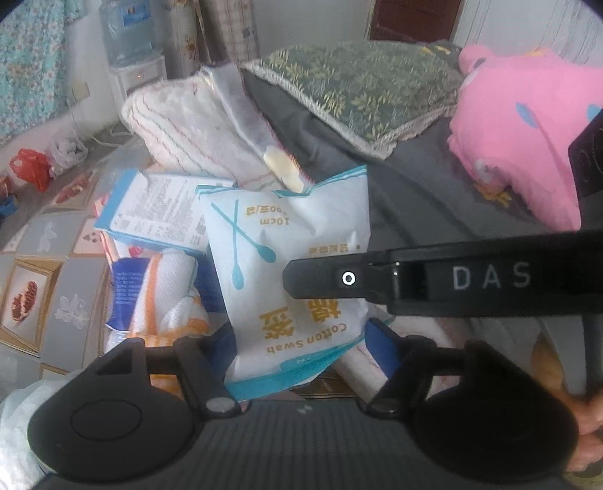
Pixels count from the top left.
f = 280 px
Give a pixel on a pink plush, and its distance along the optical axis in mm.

(528, 136), 263 millimetres

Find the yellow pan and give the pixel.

There isn't a yellow pan in this view.

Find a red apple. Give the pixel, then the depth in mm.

The camera can't see the red apple from here.

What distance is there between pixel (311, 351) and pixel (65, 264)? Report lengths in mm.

Around 334 millimetres.

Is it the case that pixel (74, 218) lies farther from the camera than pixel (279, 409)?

yes

